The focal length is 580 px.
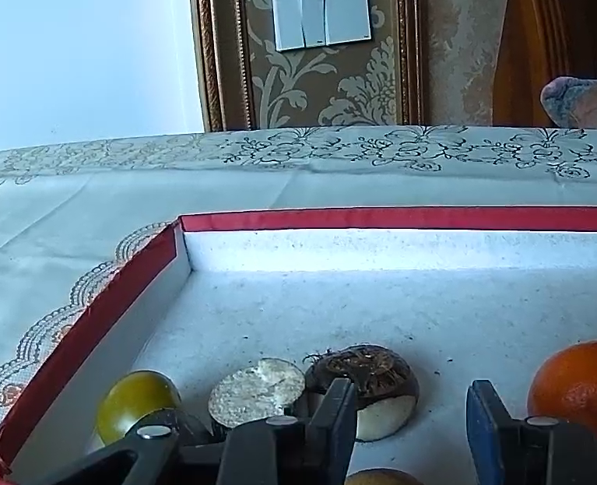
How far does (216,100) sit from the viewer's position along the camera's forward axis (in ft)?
2.846

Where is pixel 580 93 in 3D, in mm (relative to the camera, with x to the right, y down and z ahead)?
(543, -301, 1024)

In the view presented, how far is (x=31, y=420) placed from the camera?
197 mm

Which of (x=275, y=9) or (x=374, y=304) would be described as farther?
(x=275, y=9)

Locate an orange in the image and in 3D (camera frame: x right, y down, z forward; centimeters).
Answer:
(591,388), at (8.8, 4.5, 15.8)

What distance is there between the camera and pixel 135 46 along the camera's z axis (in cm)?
82.9

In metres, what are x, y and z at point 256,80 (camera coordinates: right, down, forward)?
(-0.072, -0.253, 0.896)

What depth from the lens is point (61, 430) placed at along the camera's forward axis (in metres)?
0.209

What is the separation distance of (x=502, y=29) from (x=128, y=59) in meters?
0.791

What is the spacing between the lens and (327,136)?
0.572 meters

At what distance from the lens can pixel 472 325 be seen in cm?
25.6

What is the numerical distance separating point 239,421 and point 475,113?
113.3 centimetres

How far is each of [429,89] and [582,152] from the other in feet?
2.226

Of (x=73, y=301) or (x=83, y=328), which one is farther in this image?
(x=73, y=301)

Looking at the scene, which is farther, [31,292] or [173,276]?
[31,292]

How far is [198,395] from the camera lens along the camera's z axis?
0.784 ft

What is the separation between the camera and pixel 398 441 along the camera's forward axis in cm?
20.1

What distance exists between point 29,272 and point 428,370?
278mm
